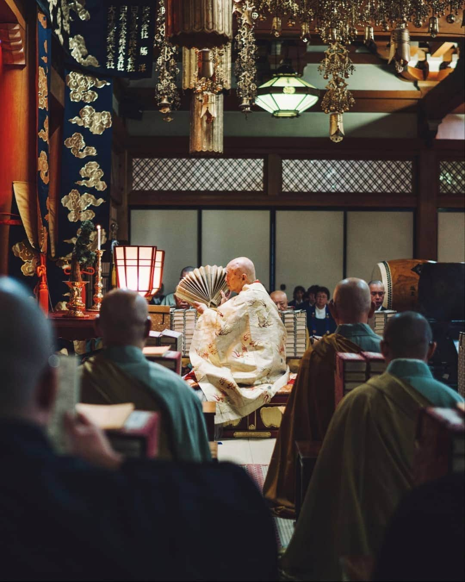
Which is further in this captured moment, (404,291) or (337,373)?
(404,291)

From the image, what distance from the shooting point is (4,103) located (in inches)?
181

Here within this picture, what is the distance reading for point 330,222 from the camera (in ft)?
31.3

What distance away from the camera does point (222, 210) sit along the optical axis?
9.50m

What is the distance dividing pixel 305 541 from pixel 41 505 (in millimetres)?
1512

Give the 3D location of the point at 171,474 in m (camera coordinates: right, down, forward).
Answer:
(-0.10, 0.30, 1.17)

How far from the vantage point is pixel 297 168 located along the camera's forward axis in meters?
9.53

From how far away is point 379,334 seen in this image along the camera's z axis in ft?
19.1

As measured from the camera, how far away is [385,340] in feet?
6.89

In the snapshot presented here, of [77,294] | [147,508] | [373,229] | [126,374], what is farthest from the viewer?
[373,229]

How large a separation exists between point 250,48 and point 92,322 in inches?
91.4

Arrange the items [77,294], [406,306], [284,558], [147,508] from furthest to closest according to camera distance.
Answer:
[406,306] > [77,294] > [284,558] > [147,508]

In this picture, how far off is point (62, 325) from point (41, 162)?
114 centimetres

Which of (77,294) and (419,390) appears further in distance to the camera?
(77,294)

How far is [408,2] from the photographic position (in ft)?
13.6

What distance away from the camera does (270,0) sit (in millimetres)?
4461

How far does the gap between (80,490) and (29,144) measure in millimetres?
4041

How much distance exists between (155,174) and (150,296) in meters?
4.92

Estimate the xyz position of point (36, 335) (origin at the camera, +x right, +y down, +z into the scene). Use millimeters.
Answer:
(-305, 69, 1101)

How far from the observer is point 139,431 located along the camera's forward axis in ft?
4.55

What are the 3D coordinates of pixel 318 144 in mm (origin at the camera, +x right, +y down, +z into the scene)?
(1142, -1946, 9422)

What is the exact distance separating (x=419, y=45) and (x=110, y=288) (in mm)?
4449

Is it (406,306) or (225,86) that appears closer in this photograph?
(225,86)
